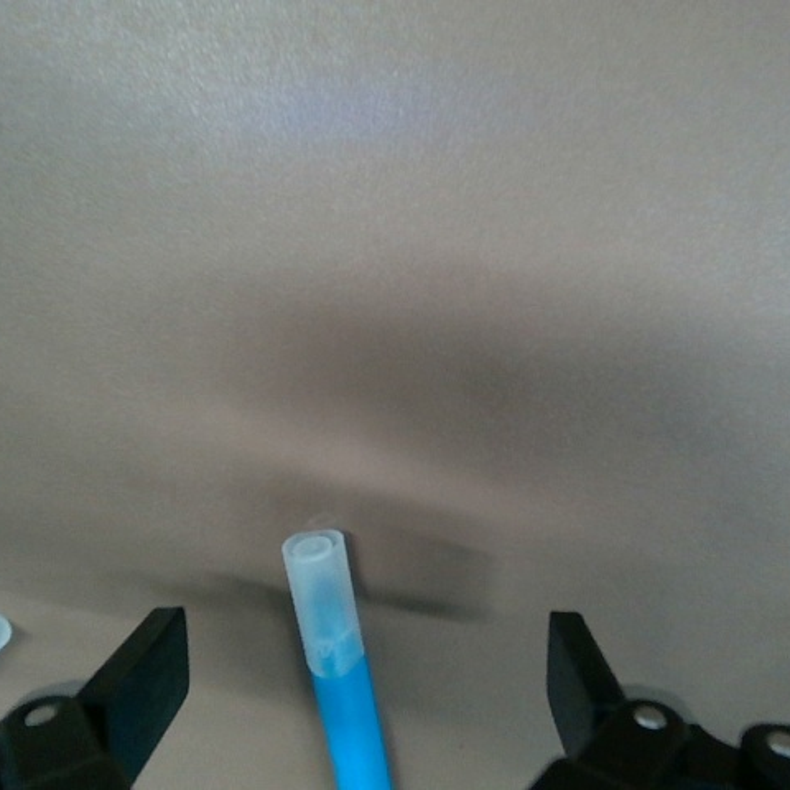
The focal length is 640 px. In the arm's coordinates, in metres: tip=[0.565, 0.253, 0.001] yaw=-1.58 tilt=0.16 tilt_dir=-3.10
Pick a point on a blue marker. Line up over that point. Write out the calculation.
Blue marker: at (339, 669)
Going straight down, the gripper lands at: (376, 610)
Gap right in the picture ≈ -0.010 m
Gap up in the picture ≈ -0.011 m
Picture right, in the arm's axes = (cos(yaw), sin(yaw)) = (cos(-1.58), sin(-1.58)) = (-0.009, -1.000)
Picture up, in the arm's axes = (-sin(yaw), cos(yaw)) = (1.000, -0.009)
Move = gap right × picture right + gap up × picture up = -0.010 × (-0.009, -1.000) + (-0.011) × (1.000, -0.009) = (-0.011, 0.010) m
New position = tip + move = (0.565, 0.253) + (-0.011, 0.010) = (0.554, 0.263) m
Length of the move = √((-0.011)² + 0.010²) = 0.015 m
Lined up before moving (within 0.02 m)? 0.015 < 0.02, so yes
